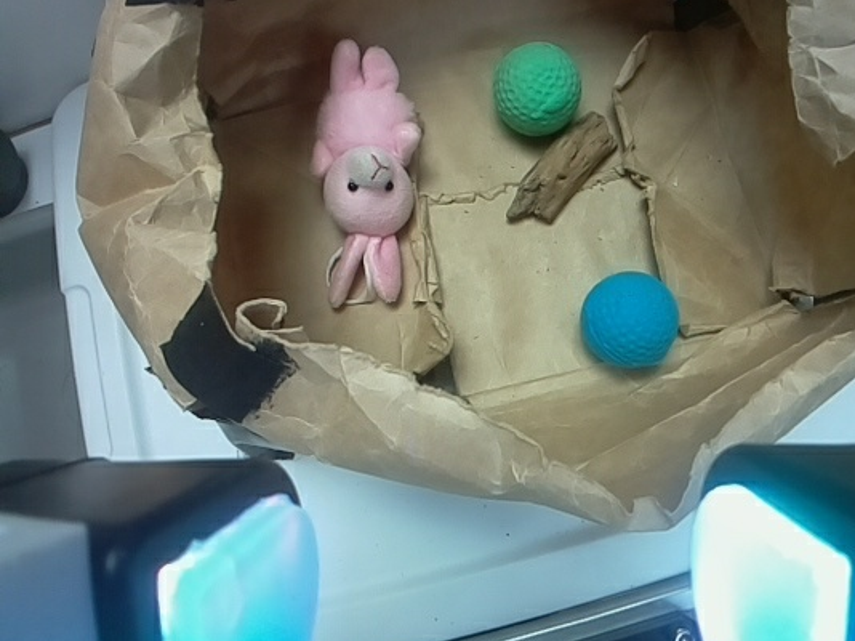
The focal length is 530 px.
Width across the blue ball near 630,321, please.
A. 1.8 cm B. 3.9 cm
B
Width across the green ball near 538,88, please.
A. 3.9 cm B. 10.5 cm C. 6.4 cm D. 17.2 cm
A
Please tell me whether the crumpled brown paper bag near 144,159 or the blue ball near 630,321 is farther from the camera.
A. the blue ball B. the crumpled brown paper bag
A
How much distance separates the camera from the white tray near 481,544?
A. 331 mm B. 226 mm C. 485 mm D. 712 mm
B
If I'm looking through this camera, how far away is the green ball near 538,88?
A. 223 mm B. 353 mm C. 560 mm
A
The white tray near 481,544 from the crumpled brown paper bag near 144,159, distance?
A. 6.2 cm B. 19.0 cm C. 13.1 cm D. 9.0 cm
B
